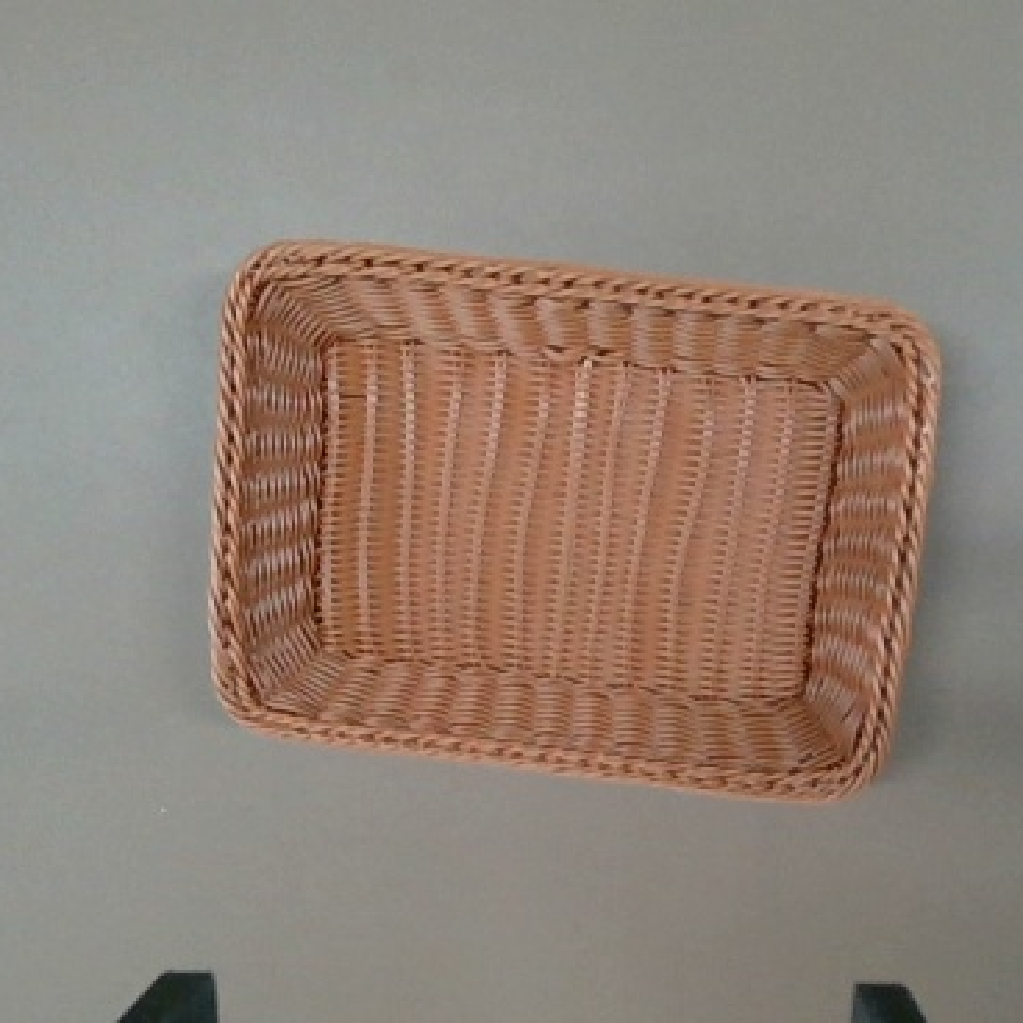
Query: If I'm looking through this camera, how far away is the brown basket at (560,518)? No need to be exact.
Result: 23 in from the camera.
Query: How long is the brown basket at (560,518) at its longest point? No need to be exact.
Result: Around 13 in long.
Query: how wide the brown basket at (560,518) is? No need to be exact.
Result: Just about 10 in.
